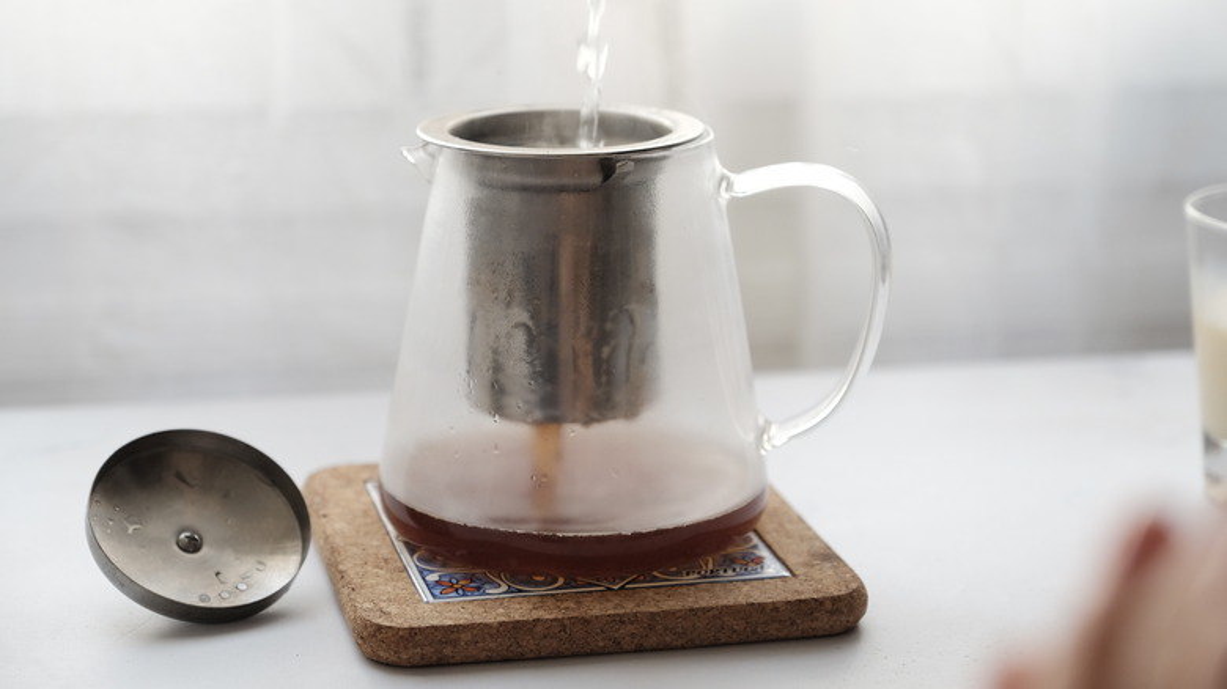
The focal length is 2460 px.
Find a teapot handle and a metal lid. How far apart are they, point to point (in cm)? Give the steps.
Teapot handle: at (881, 276), depth ≈ 87.7 cm
Metal lid: at (197, 526), depth ≈ 85.3 cm
Difference across the image ≈ 25.5 cm
Depth difference = 87.7 − 85.3 = 2.4 cm
Distance = √(difference across the image² + depth difference²) = √(25.5² + 2.4²) = 25.6 cm
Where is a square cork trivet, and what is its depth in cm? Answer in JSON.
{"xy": [568, 615], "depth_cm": 82.8}
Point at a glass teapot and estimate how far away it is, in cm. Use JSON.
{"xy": [587, 343], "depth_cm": 83.4}
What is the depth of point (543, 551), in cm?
84.3
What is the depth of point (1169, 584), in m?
0.629
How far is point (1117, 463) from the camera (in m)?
1.016
